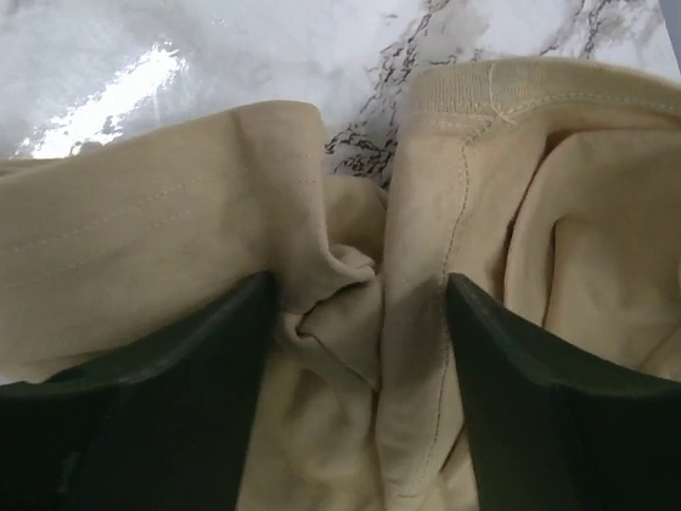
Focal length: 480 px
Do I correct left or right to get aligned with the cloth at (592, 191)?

Right.

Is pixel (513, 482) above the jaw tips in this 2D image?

No.

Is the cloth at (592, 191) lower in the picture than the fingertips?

No.

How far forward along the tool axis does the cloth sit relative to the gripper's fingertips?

3.4 cm.

